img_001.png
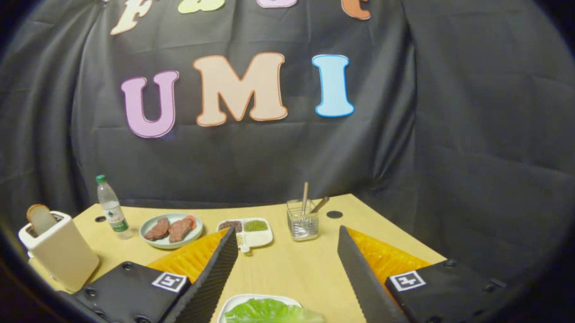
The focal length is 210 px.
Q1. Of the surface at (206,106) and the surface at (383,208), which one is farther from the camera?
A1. The surface at (383,208)

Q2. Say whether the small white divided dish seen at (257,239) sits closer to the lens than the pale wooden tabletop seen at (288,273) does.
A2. No

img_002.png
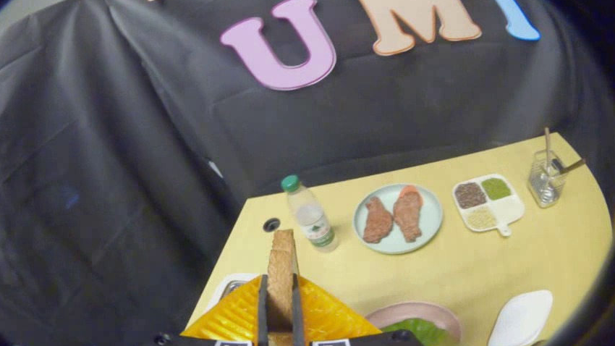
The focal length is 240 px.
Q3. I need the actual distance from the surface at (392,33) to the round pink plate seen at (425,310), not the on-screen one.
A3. 71.5 centimetres

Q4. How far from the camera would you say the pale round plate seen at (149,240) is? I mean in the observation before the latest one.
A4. 46.6 centimetres

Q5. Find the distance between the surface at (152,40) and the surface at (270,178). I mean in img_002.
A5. 77.9 centimetres

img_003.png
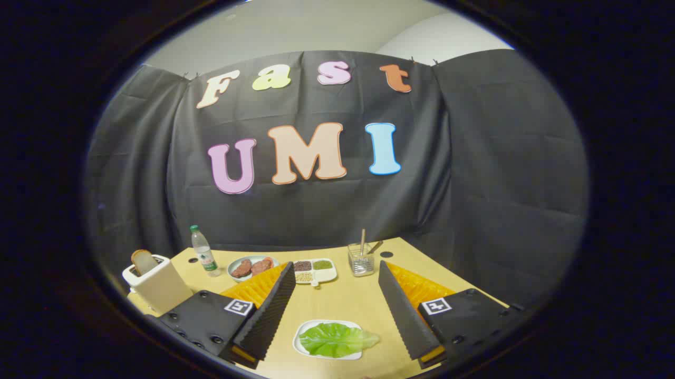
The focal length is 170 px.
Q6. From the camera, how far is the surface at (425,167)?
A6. 86.9 centimetres

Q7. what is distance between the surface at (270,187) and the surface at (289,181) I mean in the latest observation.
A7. 10.5 centimetres

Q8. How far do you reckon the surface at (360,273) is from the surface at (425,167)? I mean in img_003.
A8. 71.4 centimetres

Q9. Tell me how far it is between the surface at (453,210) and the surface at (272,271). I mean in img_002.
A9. 51.1 centimetres

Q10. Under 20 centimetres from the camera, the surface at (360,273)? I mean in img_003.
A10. No

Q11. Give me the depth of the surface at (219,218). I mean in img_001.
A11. 67.2 centimetres

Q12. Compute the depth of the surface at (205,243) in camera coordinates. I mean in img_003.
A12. 45.0 centimetres

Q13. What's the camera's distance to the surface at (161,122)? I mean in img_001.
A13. 76.8 centimetres

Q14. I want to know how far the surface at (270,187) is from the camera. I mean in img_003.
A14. 82.9 centimetres

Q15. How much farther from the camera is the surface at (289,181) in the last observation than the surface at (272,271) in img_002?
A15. 70.1 centimetres

